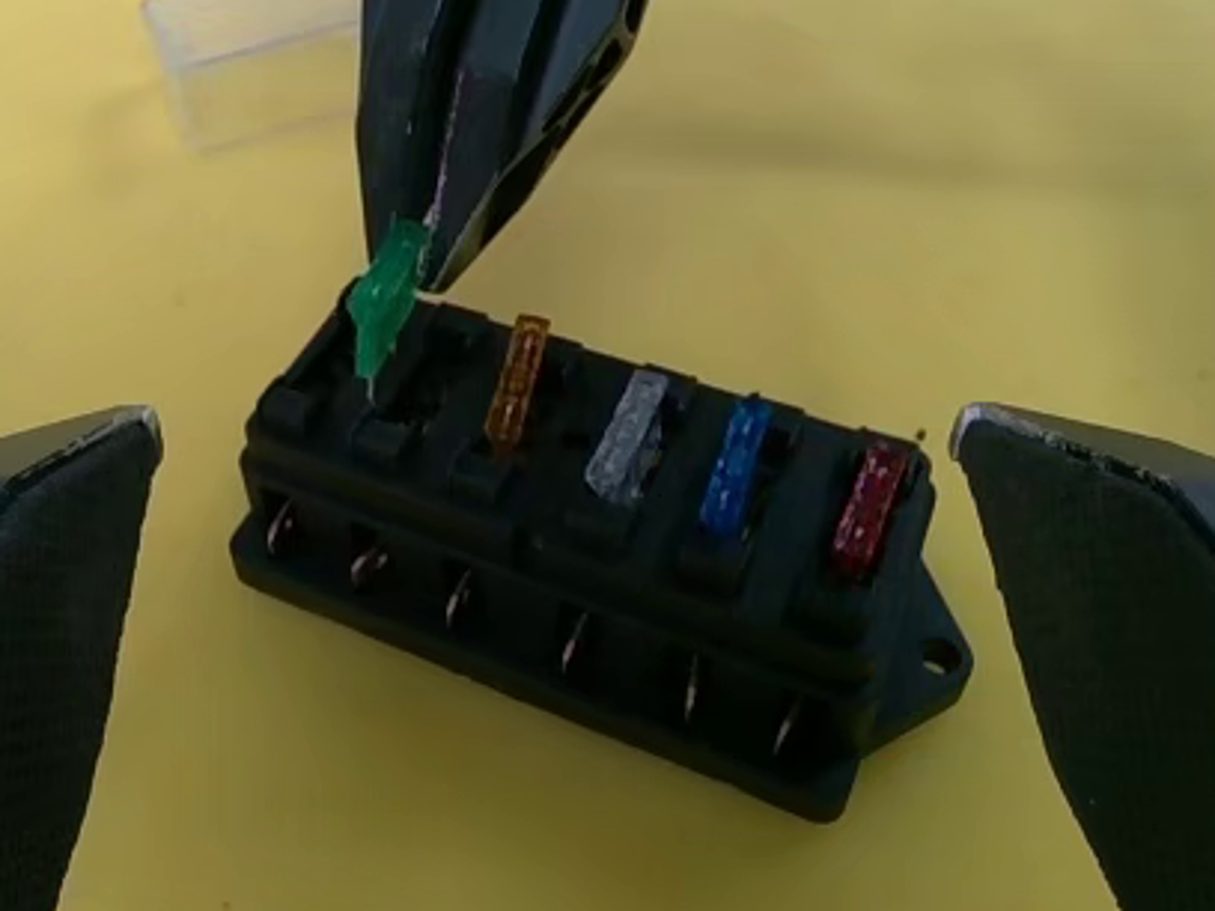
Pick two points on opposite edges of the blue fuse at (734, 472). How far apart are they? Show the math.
True span ≈ 2.0 cm
Edge pixels: (714, 538), (759, 396)
Span in pixels = √((759 - 714)² + (538 - 396)²) = 149 px
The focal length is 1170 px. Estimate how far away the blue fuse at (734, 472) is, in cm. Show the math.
Distance = focal length × true span / span in pixels = 1170 × 2.0 / 149 = 15.7 cm
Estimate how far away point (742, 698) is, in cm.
15.2
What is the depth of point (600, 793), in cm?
15.6
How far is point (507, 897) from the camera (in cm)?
14.6
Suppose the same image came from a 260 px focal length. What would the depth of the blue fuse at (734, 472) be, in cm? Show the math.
Distance = focal length × true span / span in pixels = 260 × 2.0 / 149 = 3.5 cm
